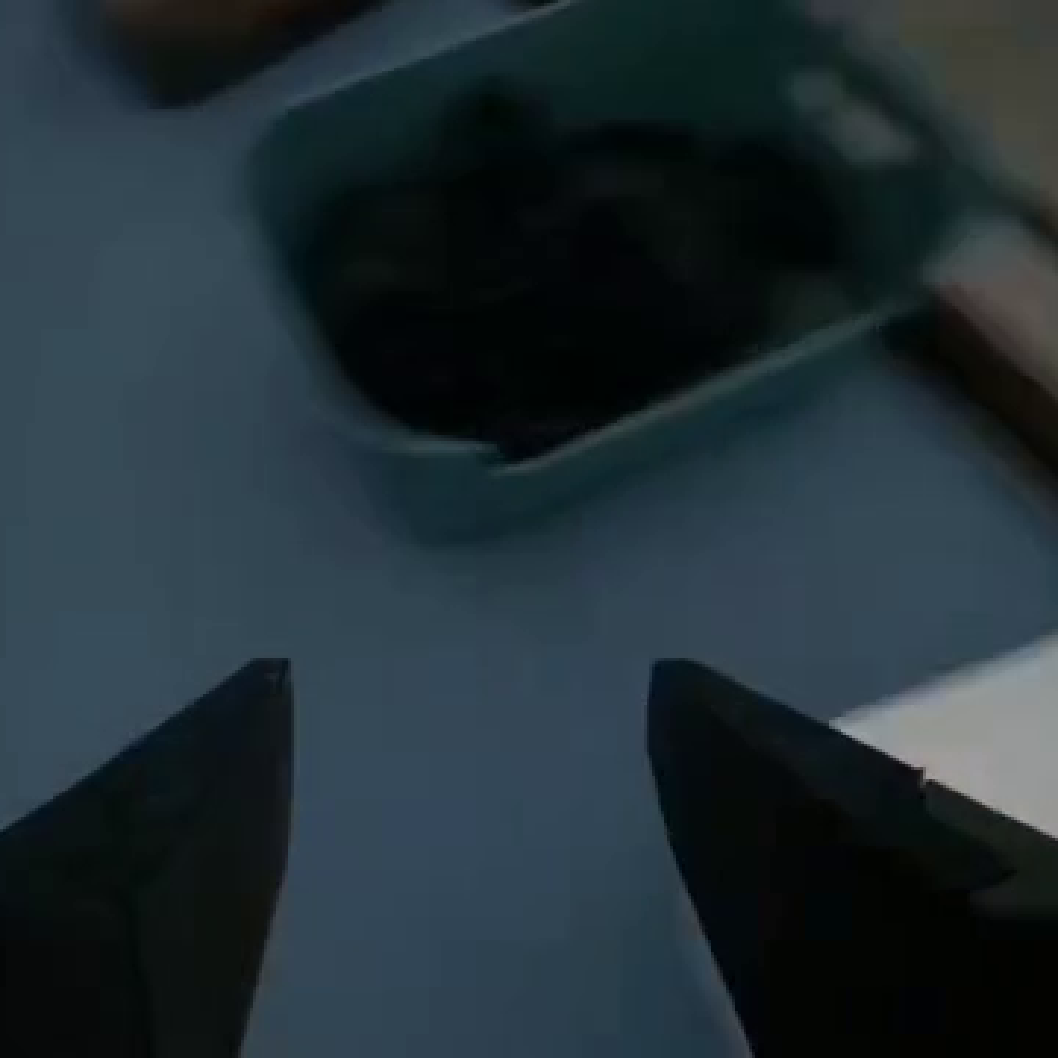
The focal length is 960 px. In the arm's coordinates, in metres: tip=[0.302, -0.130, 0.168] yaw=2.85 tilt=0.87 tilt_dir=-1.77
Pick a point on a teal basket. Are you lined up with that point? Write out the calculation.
Teal basket: at (724, 69)
Going straight down, the gripper lands at: (501, 912)
Offset right in the picture: about 0.093 m
Offset up in the picture: about 0.270 m
Picture right, in the arm's axes = (cos(yaw), sin(yaw)) = (cos(2.85), sin(2.85)) = (-0.958, 0.287)
Picture up, in the arm's axes = (-sin(yaw), cos(yaw)) = (-0.287, -0.958)
Move = offset right * picture right + offset up * picture up = 0.093 * (-0.958, 0.287) + 0.270 * (-0.287, -0.958) = (-0.167, -0.232) m
New position = tip + move = (0.302, -0.130) + (-0.167, -0.232) = (0.135, -0.362) m
Distance to move = sqrt((-0.167)^2 + (-0.232)^2) = 0.286 m
Lined up (within 0.02 m)? 0.286 >= 0.02, so no
